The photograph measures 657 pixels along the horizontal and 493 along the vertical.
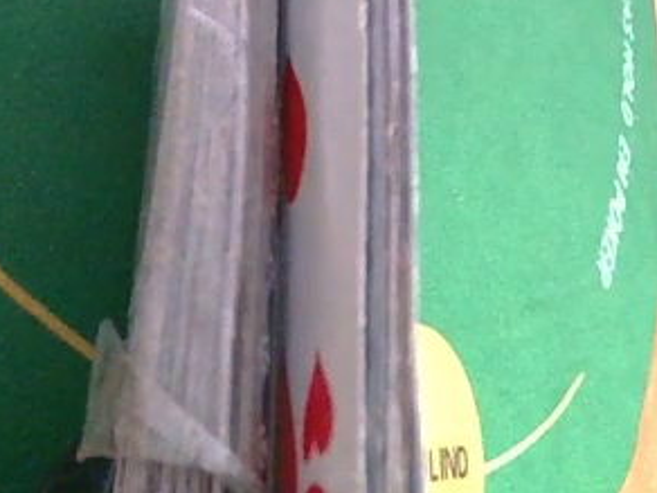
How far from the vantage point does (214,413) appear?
0.06 m

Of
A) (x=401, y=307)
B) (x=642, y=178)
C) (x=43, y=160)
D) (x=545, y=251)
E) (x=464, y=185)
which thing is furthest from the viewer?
(x=642, y=178)

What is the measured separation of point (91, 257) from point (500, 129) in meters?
0.14

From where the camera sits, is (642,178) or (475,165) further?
(642,178)

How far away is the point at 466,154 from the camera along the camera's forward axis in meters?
0.21

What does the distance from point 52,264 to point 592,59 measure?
0.815 feet

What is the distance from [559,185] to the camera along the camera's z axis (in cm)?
25.9

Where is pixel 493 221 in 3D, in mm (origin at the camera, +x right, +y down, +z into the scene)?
(38, -6, 215)

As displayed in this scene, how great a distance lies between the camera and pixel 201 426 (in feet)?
0.20

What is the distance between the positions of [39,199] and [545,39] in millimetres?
202

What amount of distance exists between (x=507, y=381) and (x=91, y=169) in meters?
0.13

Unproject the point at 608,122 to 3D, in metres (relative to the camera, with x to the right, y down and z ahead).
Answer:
(0.094, -0.043, 0.313)

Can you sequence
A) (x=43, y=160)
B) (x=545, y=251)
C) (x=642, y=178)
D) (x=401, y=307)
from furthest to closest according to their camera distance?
1. (x=642, y=178)
2. (x=545, y=251)
3. (x=43, y=160)
4. (x=401, y=307)

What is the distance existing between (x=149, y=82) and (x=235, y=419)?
65 millimetres

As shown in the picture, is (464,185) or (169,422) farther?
(464,185)

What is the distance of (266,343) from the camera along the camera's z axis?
0.219 feet

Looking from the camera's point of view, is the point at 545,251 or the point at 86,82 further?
the point at 545,251

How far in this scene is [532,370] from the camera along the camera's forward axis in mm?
224

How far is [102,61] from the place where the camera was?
109 millimetres

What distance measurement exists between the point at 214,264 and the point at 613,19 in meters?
0.31

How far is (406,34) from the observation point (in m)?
0.06

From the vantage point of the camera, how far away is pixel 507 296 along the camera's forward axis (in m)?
0.22

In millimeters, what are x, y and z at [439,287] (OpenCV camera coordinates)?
(22, 8, 186)
